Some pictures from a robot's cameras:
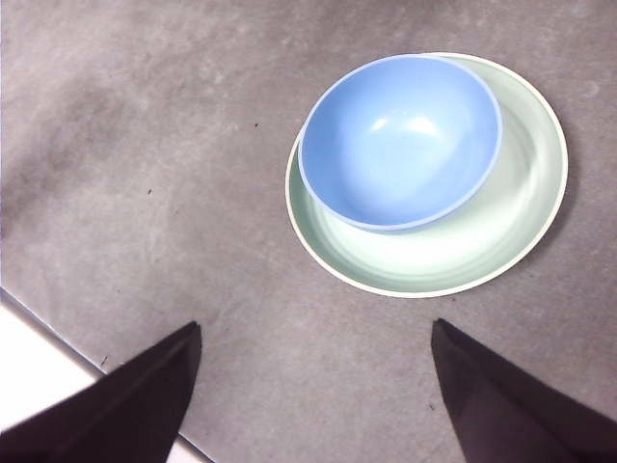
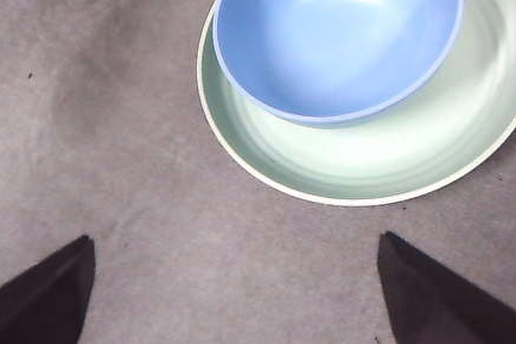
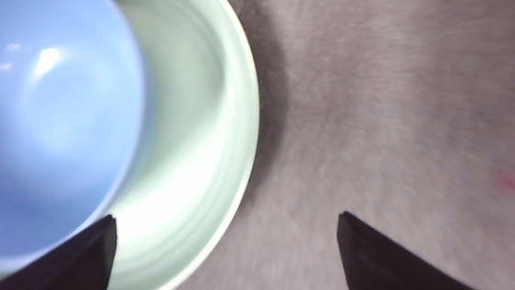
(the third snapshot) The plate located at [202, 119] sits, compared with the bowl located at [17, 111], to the right in the photo.
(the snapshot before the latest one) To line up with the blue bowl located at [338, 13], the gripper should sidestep right.
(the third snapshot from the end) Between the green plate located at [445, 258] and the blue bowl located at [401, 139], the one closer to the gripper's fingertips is the green plate.
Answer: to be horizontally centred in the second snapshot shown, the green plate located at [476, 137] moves left.
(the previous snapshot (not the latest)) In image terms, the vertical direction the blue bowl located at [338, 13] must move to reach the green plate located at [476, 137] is down.
